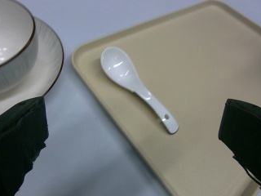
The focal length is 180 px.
(1) Give me the depth of the beige tray at x=205, y=81.
Solution: The beige tray at x=205, y=81 sits about 10.9 inches away.
(2) What is the depth value of the white saucer at x=46, y=77?
Solution: I'd say 7.9 inches.
(3) Need the closer of the spot at pixel x=223, y=29 and the spot at pixel x=83, y=118 to the camera.
Solution: The spot at pixel x=83, y=118, I think.
